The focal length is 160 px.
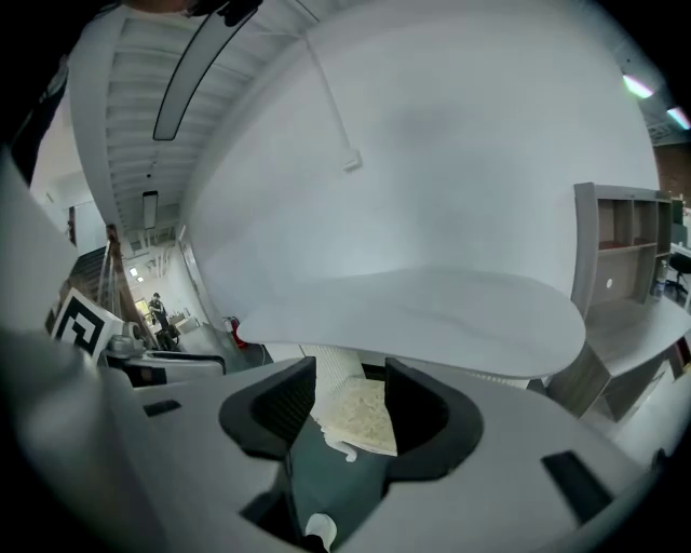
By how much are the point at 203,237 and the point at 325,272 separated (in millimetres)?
1843

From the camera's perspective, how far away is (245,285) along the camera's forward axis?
1.40 metres

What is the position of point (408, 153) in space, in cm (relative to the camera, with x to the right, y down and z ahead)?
(25.0, -49.1, 54.3)

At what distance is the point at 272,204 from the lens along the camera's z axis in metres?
0.94

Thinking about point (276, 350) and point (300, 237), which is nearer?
point (276, 350)

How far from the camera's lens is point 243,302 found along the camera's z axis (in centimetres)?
154.1

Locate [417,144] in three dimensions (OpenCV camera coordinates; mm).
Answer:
(282, -524, 514)

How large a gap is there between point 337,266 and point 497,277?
709 millimetres

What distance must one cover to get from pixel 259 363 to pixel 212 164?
202.9cm

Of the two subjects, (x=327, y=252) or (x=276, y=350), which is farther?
(x=327, y=252)

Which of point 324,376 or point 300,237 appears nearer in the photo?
point 324,376

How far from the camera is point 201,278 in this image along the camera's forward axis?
207.5 cm

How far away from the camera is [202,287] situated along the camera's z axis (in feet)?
7.22

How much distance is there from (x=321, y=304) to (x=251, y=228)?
0.93 metres

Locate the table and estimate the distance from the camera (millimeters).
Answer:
(431,309), 371 millimeters

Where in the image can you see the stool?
(363,417)

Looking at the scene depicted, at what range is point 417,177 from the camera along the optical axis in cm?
56.4

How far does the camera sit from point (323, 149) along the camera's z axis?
0.69m

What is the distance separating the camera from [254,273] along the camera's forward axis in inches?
49.55
